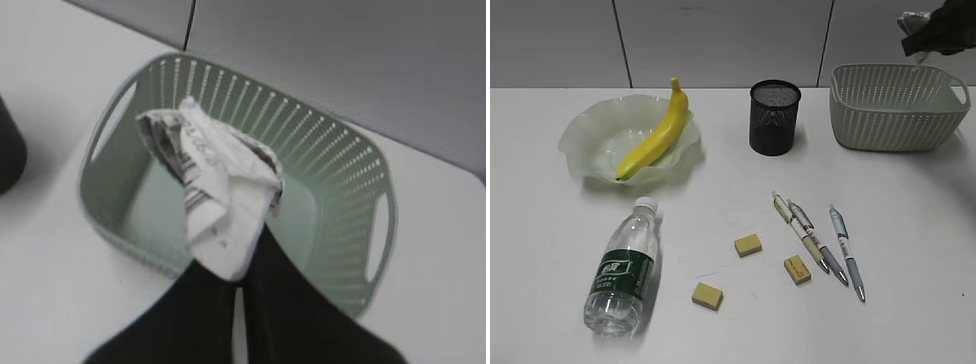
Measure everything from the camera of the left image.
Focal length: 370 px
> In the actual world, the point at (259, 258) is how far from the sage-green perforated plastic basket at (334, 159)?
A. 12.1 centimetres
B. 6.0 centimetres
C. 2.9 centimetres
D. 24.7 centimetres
D
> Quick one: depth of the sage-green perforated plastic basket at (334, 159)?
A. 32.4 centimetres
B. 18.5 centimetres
A
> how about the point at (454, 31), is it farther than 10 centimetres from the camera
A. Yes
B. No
A
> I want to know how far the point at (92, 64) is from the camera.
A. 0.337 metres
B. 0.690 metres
A
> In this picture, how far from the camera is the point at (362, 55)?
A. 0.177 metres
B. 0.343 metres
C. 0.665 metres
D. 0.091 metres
B
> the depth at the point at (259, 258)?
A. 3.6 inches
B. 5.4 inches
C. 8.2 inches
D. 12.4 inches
A
